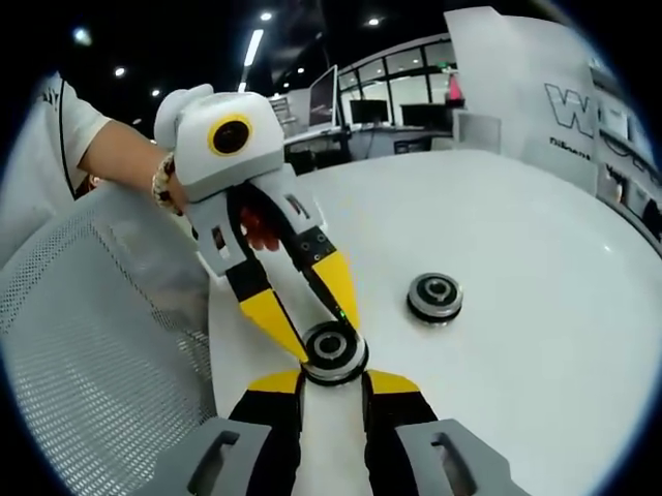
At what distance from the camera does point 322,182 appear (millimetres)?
Approximately 475 millimetres.

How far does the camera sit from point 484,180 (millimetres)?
Approximately 395 millimetres.

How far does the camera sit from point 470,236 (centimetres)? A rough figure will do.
Approximately 23 centimetres.

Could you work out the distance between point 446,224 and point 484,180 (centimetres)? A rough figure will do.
Approximately 29 centimetres.

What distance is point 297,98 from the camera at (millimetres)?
Approximately 3966 millimetres.

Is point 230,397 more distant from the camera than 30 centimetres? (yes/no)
No.

